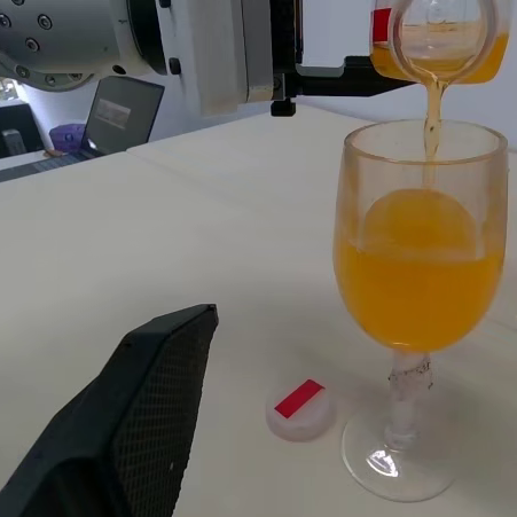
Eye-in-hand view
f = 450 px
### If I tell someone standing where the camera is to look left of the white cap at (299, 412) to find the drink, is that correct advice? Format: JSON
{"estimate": "no"}

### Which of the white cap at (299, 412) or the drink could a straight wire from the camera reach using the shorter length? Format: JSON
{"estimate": "the drink"}

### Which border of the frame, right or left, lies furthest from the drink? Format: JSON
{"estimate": "left"}

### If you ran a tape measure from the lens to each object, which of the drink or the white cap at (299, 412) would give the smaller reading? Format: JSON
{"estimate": "the drink"}

